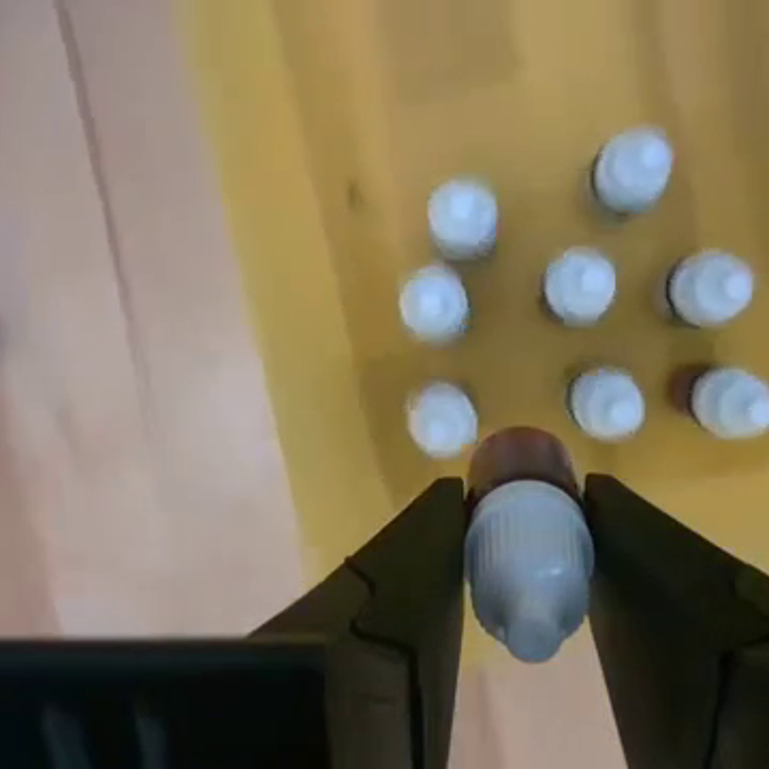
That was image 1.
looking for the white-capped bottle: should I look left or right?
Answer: right
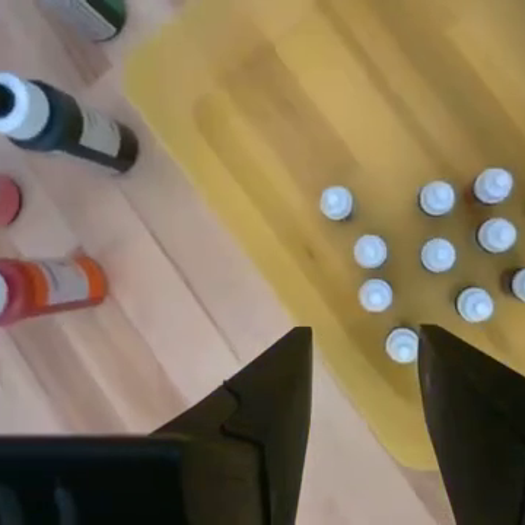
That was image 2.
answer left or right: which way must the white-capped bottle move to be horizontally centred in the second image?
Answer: left
